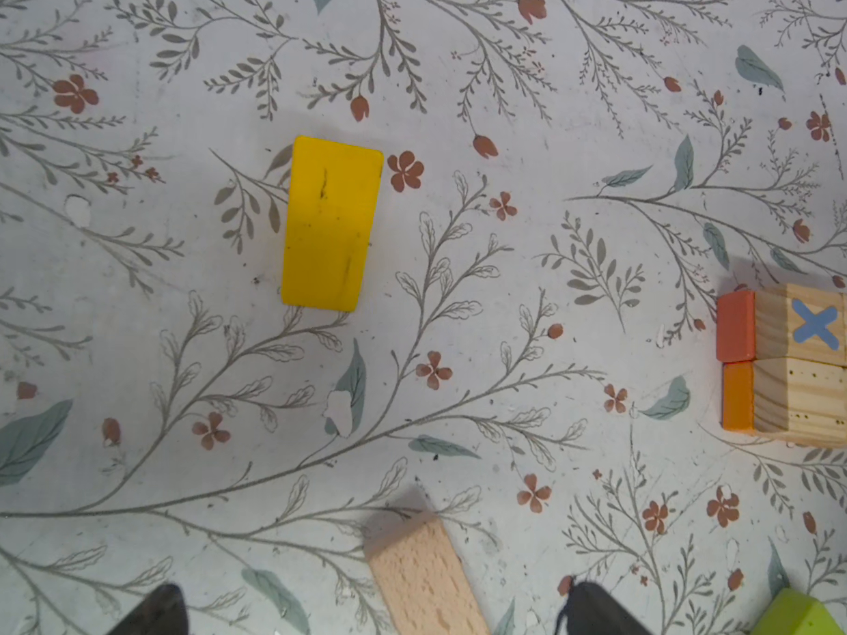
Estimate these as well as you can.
> Give your best guess for how wide the yellow block at column 336, row 171 is. Measure in centimetres. Roughly is fine.
3
> How far does the yellow block at column 336, row 171 lie from the point of view of this shot, in centimetres? Roughly is fine.
15
> Which one is closer to the lens, the orange block at column 737, row 339 or the tan block at column 414, row 564, in this image?
tan block
> Measure the tan block at column 414, row 564 to the orange block at column 737, row 339, straight line. Measure in centimetres. Roughly is fine.
17
